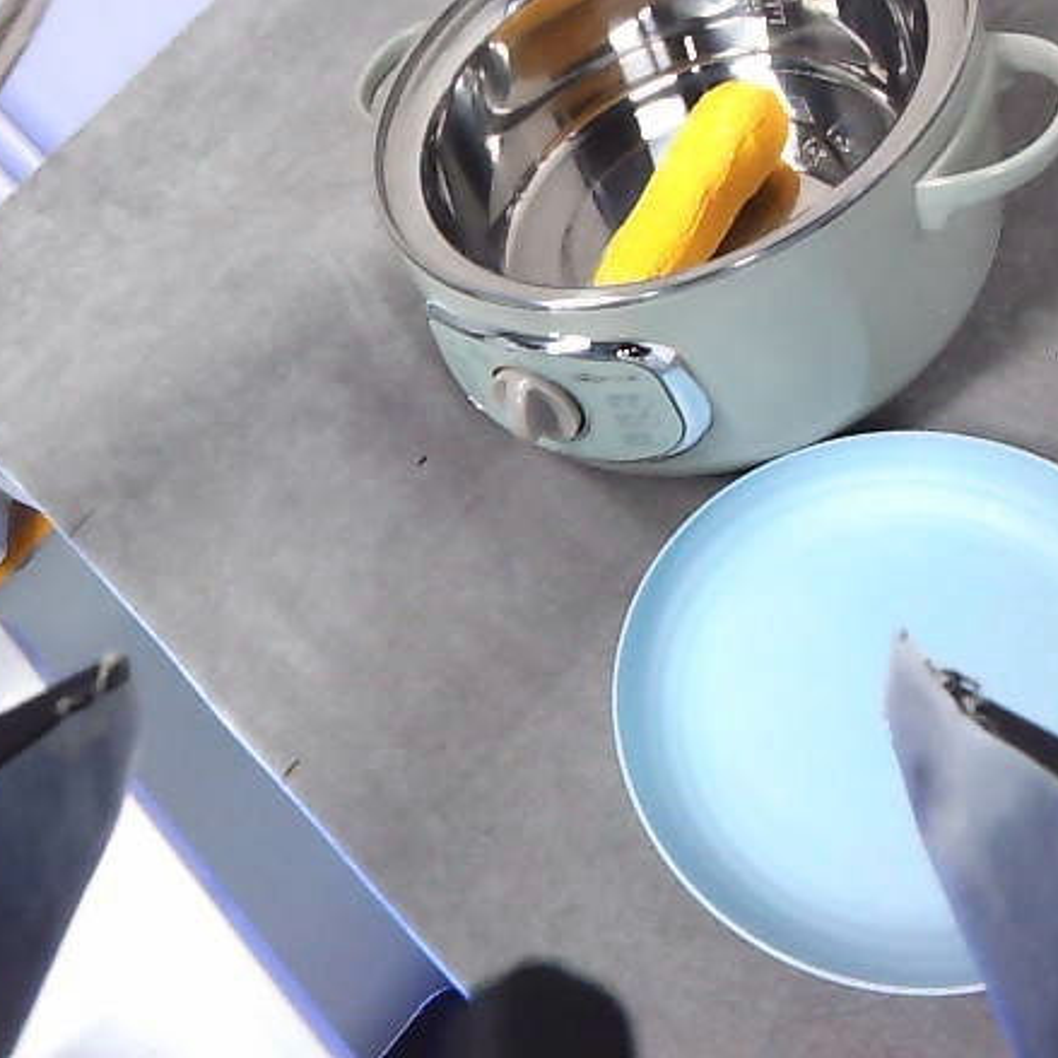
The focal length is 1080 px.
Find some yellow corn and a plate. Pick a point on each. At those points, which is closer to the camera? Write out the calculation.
Yellow corn: at (726, 148), depth ≈ 45.2 cm
Plate: at (1025, 582), depth ≈ 39.9 cm
Compare the depths: 39.9 < 45.2
Closer to the camera: plate
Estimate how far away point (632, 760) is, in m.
0.405
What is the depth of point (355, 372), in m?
0.593
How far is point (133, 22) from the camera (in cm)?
141.7
